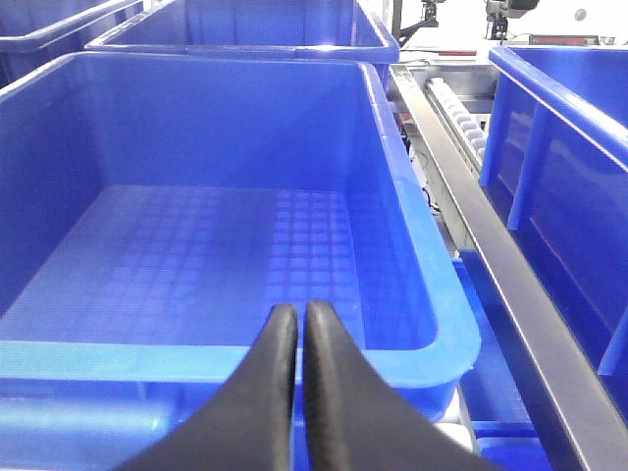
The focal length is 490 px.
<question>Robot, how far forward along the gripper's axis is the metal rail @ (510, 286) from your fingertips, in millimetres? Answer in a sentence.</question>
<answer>To be level with the metal rail @ (510, 286), the gripper must still advance 226 mm.</answer>
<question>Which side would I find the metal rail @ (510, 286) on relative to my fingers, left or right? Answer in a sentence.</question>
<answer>Aligning the TCP with the metal rail @ (510, 286) requires a shift to the right.</answer>
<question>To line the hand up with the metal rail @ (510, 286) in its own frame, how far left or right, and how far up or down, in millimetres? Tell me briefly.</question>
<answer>It's 162 mm to the right and 118 mm down.</answer>
